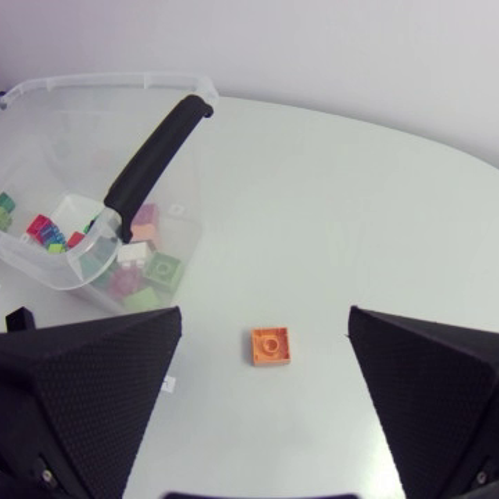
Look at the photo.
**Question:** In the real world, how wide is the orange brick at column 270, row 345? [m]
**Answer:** 0.034

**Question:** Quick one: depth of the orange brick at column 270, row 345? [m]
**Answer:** 0.273

